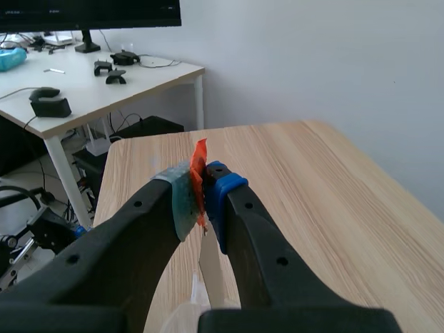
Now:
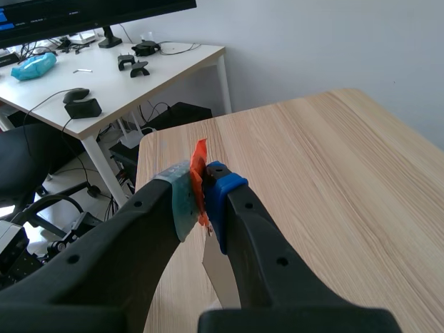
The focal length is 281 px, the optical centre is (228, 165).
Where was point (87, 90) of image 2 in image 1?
[57, 91]
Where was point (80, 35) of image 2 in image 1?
[56, 36]
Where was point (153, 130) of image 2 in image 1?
[123, 138]
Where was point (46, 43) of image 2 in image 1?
[17, 39]
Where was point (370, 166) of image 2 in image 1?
[335, 190]
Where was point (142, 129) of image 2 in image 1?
[110, 137]
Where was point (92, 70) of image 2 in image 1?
[65, 71]
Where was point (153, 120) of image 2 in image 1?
[122, 130]
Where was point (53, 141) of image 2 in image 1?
[10, 140]
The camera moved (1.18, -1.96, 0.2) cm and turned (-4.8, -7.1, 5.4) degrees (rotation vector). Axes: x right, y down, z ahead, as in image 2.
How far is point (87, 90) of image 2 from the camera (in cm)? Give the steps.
Same point in image 1: (57, 91)
Lens distortion: small
Without the rotation = (57, 91) rotated by (4.8, 7.1, -5.4) degrees = (92, 85)
Shift in x = 92 - 87 = 5 px, too small to triangulate
Depth by eye ≈ 98.0 cm
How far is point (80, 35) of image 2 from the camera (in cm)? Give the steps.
Same point in image 1: (56, 36)
Lens distortion: small
Without the rotation = (56, 36) rotated by (4.8, 7.1, -5.4) degrees = (83, 31)
Shift in y = 31 - 35 = -4 px, too small to triangulate
Depth by eye ≈ 163.2 cm
